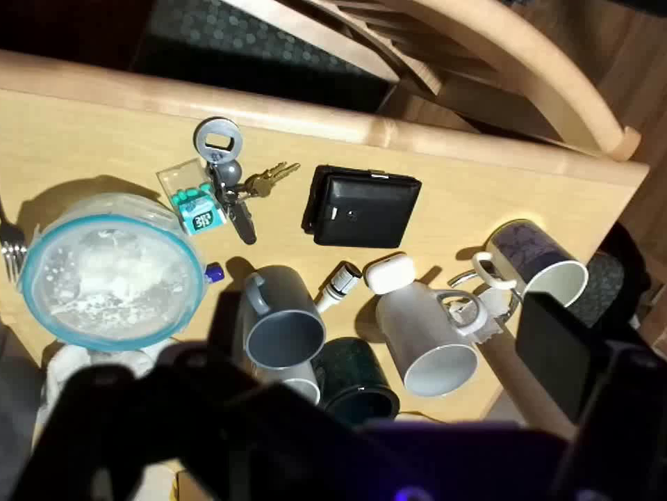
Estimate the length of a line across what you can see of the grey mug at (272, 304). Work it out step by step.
Physical size ≈ 11.6 cm
Opposite edges: (261, 269), (293, 365)
Size in pixels = √((293 - 261)² + (365 - 269)²) = 101 px
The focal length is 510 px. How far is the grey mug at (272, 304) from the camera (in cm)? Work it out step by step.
Depth = focal length × physical size / size in pixels = 510 × 11.6 / 101 = 58.6 cm
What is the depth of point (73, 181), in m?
0.49
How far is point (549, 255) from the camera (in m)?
0.57
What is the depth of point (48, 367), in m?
0.57
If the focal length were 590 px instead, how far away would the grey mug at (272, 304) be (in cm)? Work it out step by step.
Depth = focal length × physical size / size in pixels = 590 × 11.6 / 101 = 67.8 cm
